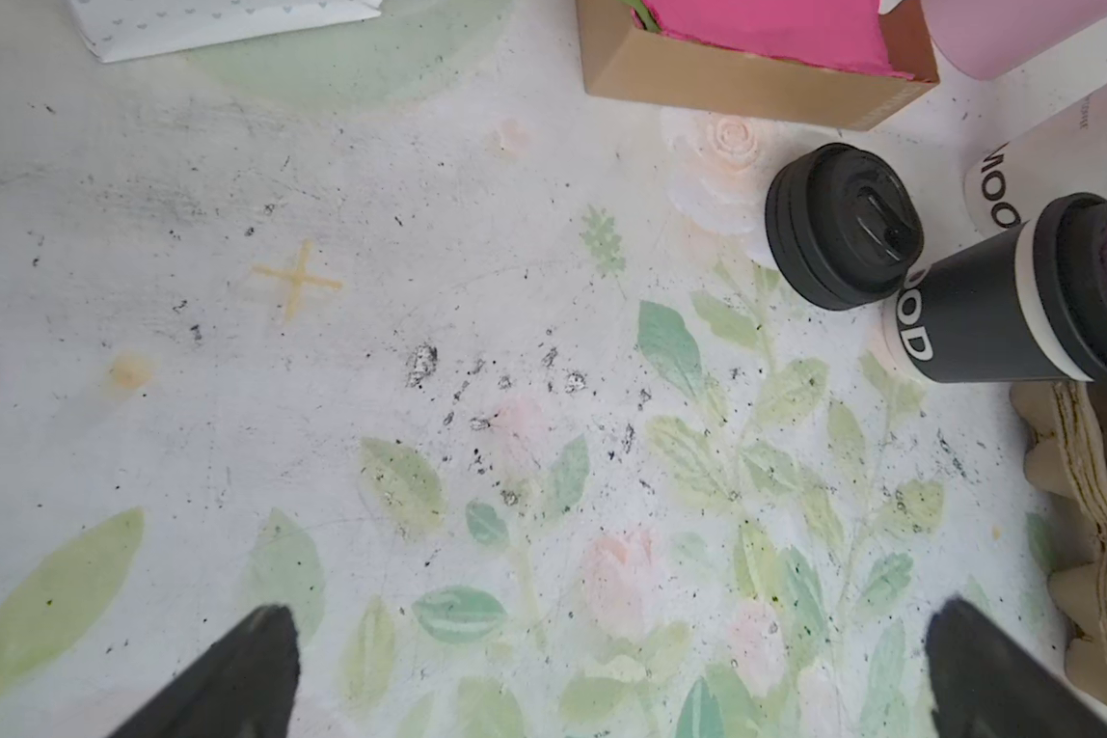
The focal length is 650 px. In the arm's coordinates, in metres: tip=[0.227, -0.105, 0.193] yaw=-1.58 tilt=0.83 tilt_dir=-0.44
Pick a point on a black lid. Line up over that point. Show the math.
Black lid: pixel (842, 213)
Spot straight below the gripper: (427, 535)
Error right in the picture ≈ 0.203 m
Error up in the picture ≈ 0.148 m
Picture right, in the arm's axes = (cos(yaw), sin(yaw)) = (cos(-1.58), sin(-1.58)) = (-0.009, -1.000)
Picture up, in the arm's axes = (-sin(yaw), cos(yaw)) = (1.000, -0.009)
Move = error right · picture right + error up · picture up = 0.203 · (-0.009, -1.000) + 0.148 · (1.000, -0.009) = (0.146, -0.204) m
Goal = tip + move = (0.227, -0.105) + (0.146, -0.204) = (0.373, -0.309) m
Length of the move = √(0.146² + (-0.204)²) = 0.251 m
Lined up to begin with (within 0.02 m)? 0.251 ≥ 0.02, so no
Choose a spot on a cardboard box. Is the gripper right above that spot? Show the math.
Cardboard box: pixel (635, 65)
Spot straight below the gripper: (427, 535)
Error right in the picture ≈ 0.081 m
Error up in the picture ≈ 0.204 m
Picture right, in the arm's axes = (cos(yaw), sin(yaw)) = (cos(-1.58), sin(-1.58)) = (-0.009, -1.000)
Picture up, in the arm's axes = (-sin(yaw), cos(yaw)) = (1.000, -0.009)
Move = error right · picture right + error up · picture up = 0.081 · (-0.009, -1.000) + 0.204 · (1.000, -0.009) = (0.203, -0.083) m
Goal = tip + move = (0.227, -0.105) + (0.203, -0.083) = (0.430, -0.188) m
Length of the move = √(0.203² + (-0.083)²) = 0.219 m
Lined up (within 0.02 m)? 0.219 ≥ 0.02, so no
